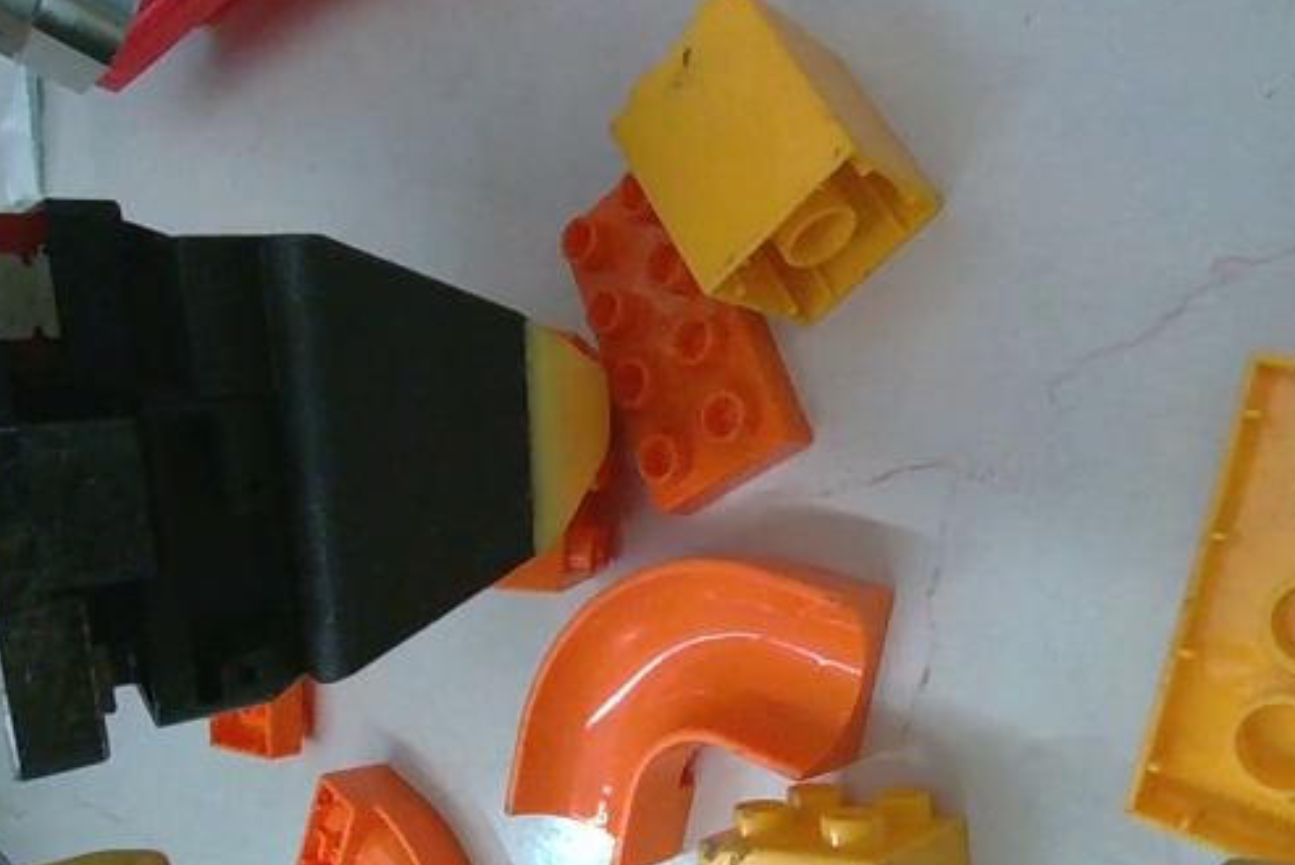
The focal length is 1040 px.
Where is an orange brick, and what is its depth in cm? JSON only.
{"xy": [710, 411], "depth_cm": 18.2}
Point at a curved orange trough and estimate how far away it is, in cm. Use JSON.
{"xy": [749, 661], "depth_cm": 17.9}
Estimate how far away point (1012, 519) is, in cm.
16.2
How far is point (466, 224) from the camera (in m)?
0.24
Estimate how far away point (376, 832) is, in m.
0.24
